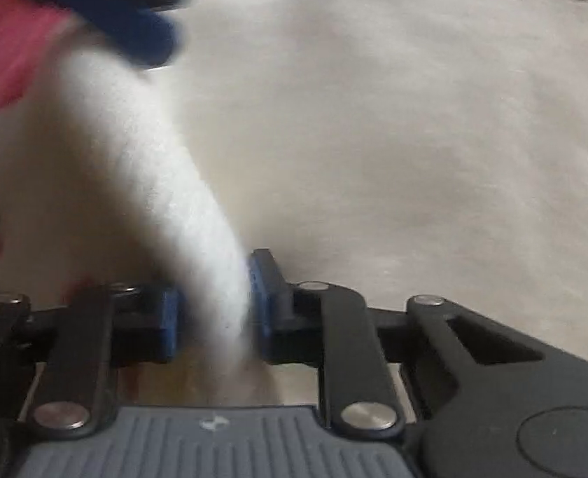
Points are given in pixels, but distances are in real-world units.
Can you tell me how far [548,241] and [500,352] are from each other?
0.341ft

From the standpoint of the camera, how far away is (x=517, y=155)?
0.601ft

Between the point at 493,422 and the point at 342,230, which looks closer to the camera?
the point at 493,422

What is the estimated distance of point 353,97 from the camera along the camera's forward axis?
0.200 meters

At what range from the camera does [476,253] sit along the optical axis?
17.1cm

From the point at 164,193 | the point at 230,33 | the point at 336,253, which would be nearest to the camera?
the point at 164,193

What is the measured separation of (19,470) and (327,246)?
135mm

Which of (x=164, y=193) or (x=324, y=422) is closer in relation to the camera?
(x=324, y=422)

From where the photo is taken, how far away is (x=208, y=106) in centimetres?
20.5

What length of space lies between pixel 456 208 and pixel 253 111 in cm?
8.7

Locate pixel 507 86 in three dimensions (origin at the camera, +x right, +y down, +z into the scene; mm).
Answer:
(89, -58, 196)

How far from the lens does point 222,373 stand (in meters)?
0.118

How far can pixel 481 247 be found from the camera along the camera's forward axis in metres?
0.171

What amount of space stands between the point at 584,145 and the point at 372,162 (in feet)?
0.288

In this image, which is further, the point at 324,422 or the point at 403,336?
the point at 403,336

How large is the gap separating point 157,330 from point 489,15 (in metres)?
0.203

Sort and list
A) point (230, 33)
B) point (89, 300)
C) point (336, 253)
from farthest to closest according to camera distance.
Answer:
point (230, 33) > point (336, 253) > point (89, 300)

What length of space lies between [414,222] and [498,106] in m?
0.062

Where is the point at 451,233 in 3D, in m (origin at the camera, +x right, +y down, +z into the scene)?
(0.054, -0.001, 0.175)

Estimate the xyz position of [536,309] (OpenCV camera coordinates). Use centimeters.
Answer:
(8.1, 2.6, 16.1)

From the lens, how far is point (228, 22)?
0.726 feet

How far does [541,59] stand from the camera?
0.656 feet

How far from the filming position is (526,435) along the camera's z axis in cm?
6.0
